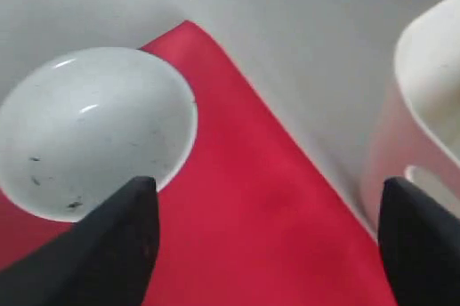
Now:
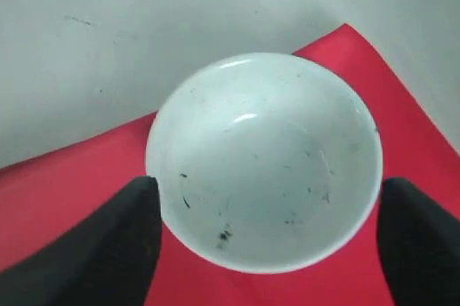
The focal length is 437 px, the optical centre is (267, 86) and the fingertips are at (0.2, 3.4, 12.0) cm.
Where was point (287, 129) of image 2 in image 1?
[135, 113]
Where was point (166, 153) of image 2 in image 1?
[14, 141]
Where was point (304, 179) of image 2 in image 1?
[150, 153]
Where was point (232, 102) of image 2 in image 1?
[80, 93]
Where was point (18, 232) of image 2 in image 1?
out of view
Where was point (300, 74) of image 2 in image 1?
[135, 63]
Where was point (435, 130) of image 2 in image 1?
[260, 102]
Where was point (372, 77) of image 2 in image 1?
[210, 64]
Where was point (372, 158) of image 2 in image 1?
[190, 125]
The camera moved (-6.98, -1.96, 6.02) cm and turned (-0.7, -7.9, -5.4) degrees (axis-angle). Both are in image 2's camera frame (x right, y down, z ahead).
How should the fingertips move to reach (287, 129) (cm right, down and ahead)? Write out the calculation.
Match in image 1: (135, 113)
Lens distortion: small
Corrected for the turn = (135, 113) rotated by (0.7, 7.9, 5.4) degrees = (197, 98)
Shift in x = 197 - 287 = -90 px
Pixels from centre = 197 - 267 = -70 px
Depth = (focal length * move right - pixels from centre * move ahead) / shift = (437 * (-6.98) - (-70) * 6.02) / (-90) = (-3050.26 - (-421.4)) / (-90) = -2628.86 / (-90) = 29.2 cm
Right of the camera = (x - centre x) * depth / focal length = (287 - 267) * 29.2 / 437 = 1.3 cm
Down from the camera = (y - centre y) * depth / focal length = (129 - 86) * 29.2 / 437 = 2.9 cm
Offset = (right, down, depth) - fingertips = (1.3, 2.9, 29.2) - (0.2, 3.4, 12.0) = (1.1, -0.5, 17.2) cm
Between the fingers? no
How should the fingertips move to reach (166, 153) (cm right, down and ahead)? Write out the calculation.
Match in image 1: (14, 141)
Lens distortion: small
Corrected for the turn = (14, 141) rotated by (0.7, 7.9, 5.4) degrees = (86, 112)
Shift in x = 86 - 166 = -80 px
Pixels from centre = 86 - 267 = -181 px
Depth = (focal length * move right - pixels from centre * move ahead) / shift = (437 * (-6.98) - (-181) * 6.02) / (-80) = (-3050.26 - (-1089.62)) / (-80) = -1960.64 / (-80) = 24.5 cm
Right of the camera = (x - centre x) * depth / focal length = (166 - 267) * 24.5 / 437 = -5.7 cm
Down from the camera = (y - centre y) * depth / focal length = (153 - 86) * 24.5 / 437 = 3.8 cm
Offset = (right, down, depth) - fingertips = (-5.7, 3.8, 24.5) - (0.2, 3.4, 12.0) = (-5.9, 0.4, 12.5) cm
Between the fingers? no
